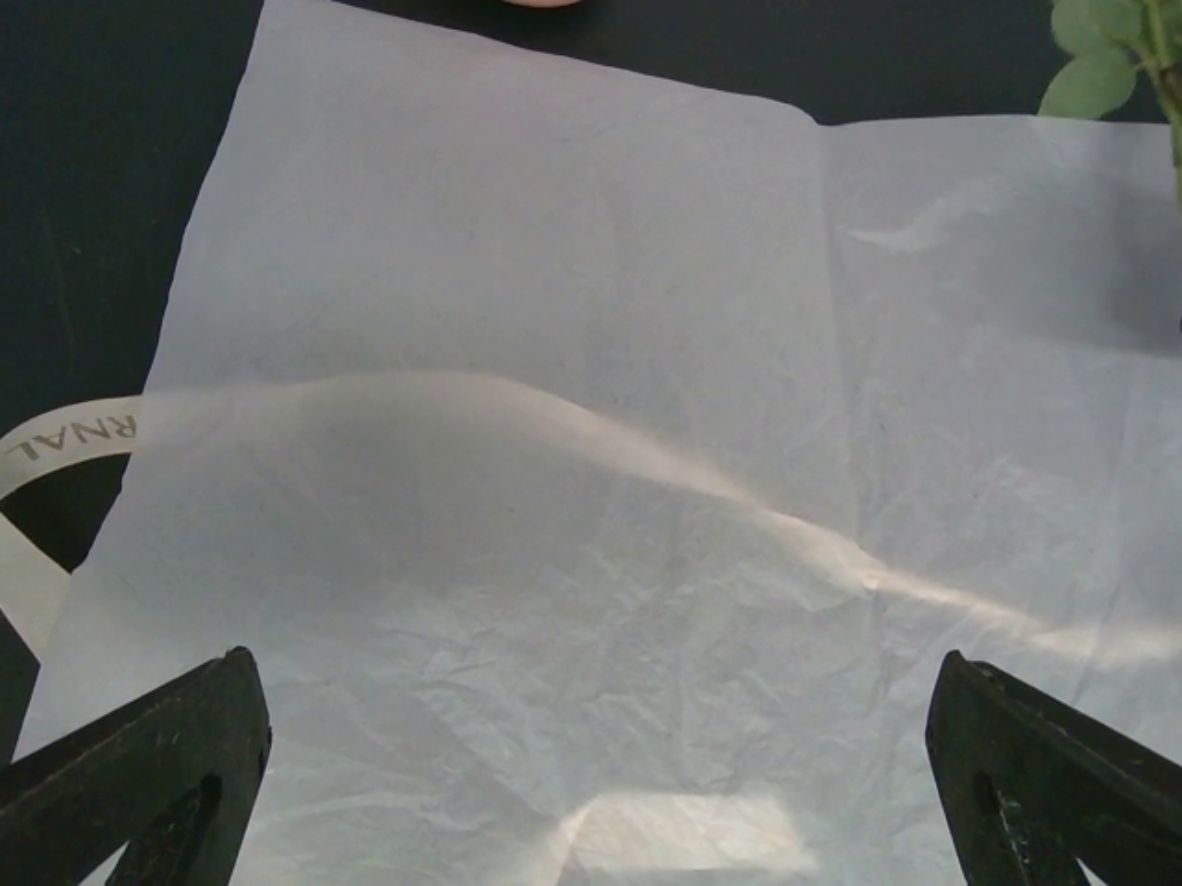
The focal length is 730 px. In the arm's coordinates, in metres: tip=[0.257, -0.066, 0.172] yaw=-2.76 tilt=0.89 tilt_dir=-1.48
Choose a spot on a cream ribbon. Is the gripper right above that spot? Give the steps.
Cream ribbon: at (65, 440)
Where the gripper would land: (436, 724)
Error right in the image ≈ -0.120 m
Error up in the image ≈ 0.078 m
Image right, in the arm's axes = (cos(yaw), sin(yaw)) = (cos(-2.76), sin(-2.76)) = (-0.928, -0.372)
Image up, in the arm's axes = (-sin(yaw), cos(yaw)) = (0.372, -0.928)
Move = error right · image right + error up · image up = -0.120 · (-0.928, -0.372) + 0.078 · (0.372, -0.928) = (0.140, -0.028) m
Goal = tip + move = (0.257, -0.066) + (0.140, -0.028) = (0.397, -0.094) m
Distance to move = √(0.140² + (-0.028)²) = 0.143 m
Lined up (within 0.02 m)? 0.143 ≥ 0.02, so no
